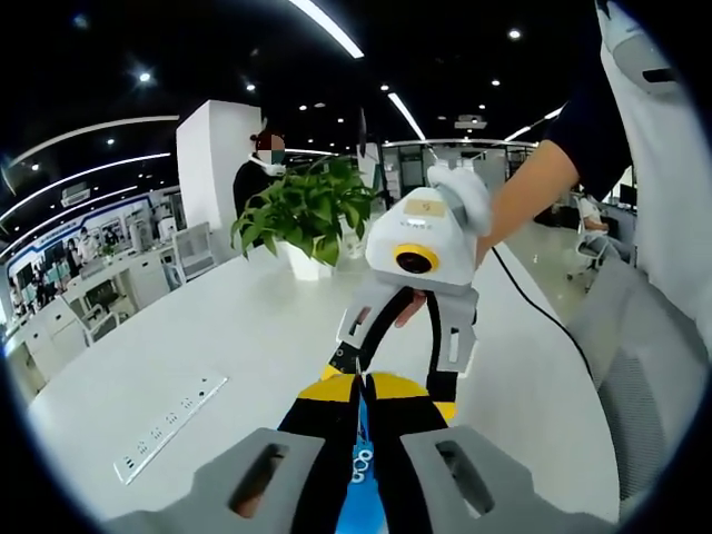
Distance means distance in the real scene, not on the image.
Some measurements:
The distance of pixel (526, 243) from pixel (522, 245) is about 0.20 m.
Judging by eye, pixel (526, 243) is 3.33 m from the camera.
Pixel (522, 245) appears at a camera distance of 3.25 m.
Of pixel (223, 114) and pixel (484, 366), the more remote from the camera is pixel (223, 114).
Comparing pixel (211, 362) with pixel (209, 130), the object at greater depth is pixel (209, 130).
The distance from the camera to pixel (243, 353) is 0.37 m.
